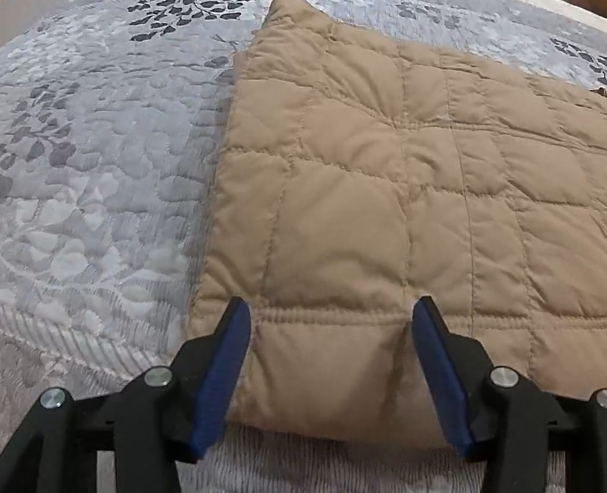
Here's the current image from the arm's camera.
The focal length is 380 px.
Question: what is distance of point (136,94) to the camera
Use inches. A rough figure will do. Say it as you would aloud.
Answer: eleven inches

Question: Camera distance of point (214,18)? Use inches. A rough figure will do. Say it as you would aloud.
Answer: fourteen inches

Question: I want to know how far point (188,140) is from the camera. Use inches. A rough figure will do. Say it as you would aloud.
Answer: nine inches

Question: How far does point (120,471) sit from point (188,140)? Use inches. A rough figure will do. Say it as you would aloud.
Answer: nine inches

Question: From the camera's viewpoint, is point (402,102) closer in than point (336,351)?
Answer: no

Question: From this vantage point, how far off is point (576,137)? Use inches. A rough figure will do. Say it as you would aloud.
Answer: seven inches

